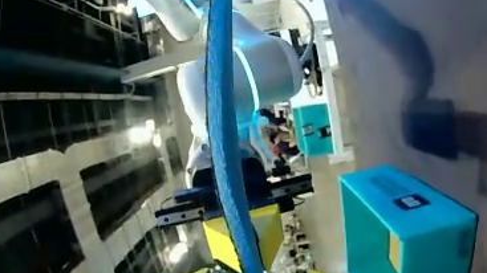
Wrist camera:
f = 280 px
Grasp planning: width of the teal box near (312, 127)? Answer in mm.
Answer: approximately 184 millimeters
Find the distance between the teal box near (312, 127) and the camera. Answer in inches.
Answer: approximately 59.2 inches
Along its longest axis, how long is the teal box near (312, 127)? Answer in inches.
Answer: approximately 10.9 inches
